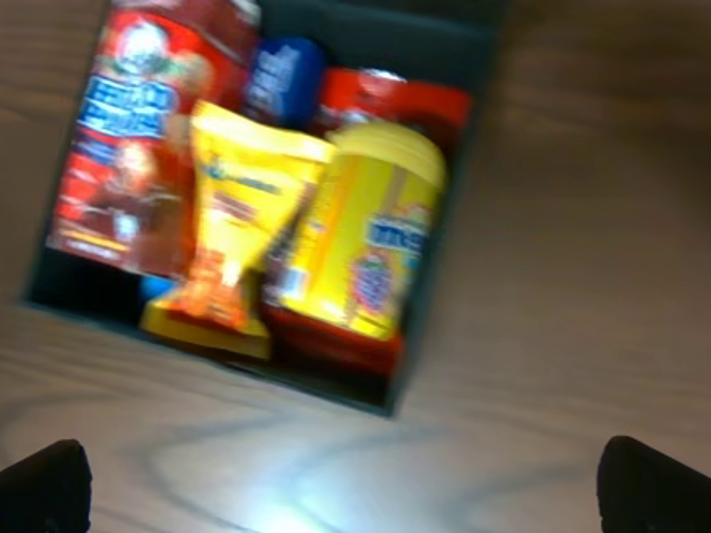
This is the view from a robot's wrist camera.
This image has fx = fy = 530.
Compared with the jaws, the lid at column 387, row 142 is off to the right.
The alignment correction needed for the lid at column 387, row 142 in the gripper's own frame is 2.1 cm to the right and 3.2 cm up.
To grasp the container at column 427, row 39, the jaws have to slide right.
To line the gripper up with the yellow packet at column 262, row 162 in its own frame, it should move 3.8 cm to the left and 2.1 cm up.
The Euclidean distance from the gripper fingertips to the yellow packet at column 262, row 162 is 19.2 cm.
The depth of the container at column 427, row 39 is 27.3 cm.
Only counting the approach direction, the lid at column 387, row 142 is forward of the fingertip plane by 17.2 cm.
